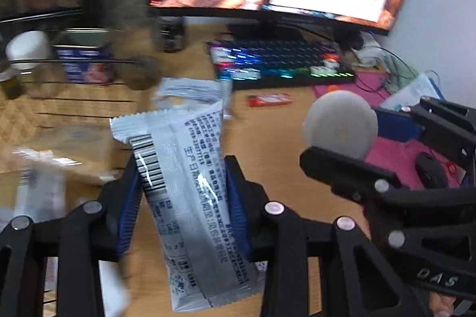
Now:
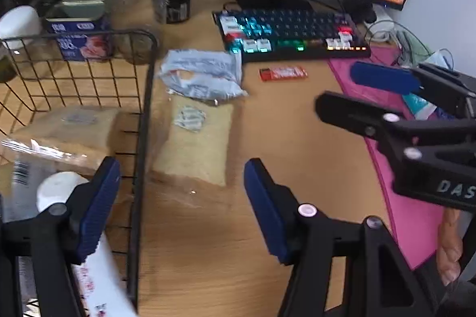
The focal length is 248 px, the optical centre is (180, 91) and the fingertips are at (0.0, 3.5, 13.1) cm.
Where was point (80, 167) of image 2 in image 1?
[83, 176]
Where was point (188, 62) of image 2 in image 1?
[180, 89]
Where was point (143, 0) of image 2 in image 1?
[142, 30]
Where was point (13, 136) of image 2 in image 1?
[21, 147]
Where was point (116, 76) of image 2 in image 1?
[115, 99]
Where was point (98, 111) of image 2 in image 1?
[98, 129]
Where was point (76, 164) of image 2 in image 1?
[80, 173]
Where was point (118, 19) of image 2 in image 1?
[120, 47]
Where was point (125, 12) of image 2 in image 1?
[126, 41]
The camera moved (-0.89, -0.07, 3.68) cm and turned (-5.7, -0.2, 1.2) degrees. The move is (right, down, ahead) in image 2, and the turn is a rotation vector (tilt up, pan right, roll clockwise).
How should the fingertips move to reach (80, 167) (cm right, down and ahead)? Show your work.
In image 1: (83, 176)
Lens distortion: too large to triangulate
Depth by eye ≈ 17.2 cm
Right of the camera ≈ -7.6 cm
Down from the camera ≈ 5.8 cm
Offset = (right, down, depth) - fingertips = (-7.6, 5.8, 17.2) - (0.0, 3.5, 13.1) = (-7.6, 2.3, 4.1) cm
Would the fingertips close on that exact spot? no
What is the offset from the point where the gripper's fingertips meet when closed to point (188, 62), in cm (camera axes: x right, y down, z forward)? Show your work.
In image 1: (180, 89)
Lens distortion: small
Without the rotation = (180, 89) rotated by (5.7, 0.2, -1.2) degrees = (181, 64)
Parallax in x = 181 - 188 = -7 px, too small to triangulate
Depth by eye ≈ 34.1 cm
Right of the camera = (x - centre x) · depth / focal length = (188 - 180) · 34.1 / 248 = 1.1 cm
Down from the camera = (y - centre y) · depth / focal length = (62 - 91) · 34.1 / 248 = -4.0 cm
Offset = (right, down, depth) - fingertips = (1.1, -4.0, 34.1) - (0.0, 3.5, 13.1) = (1.1, -7.5, 21.0) cm
Would the fingertips close on that exact spot? no
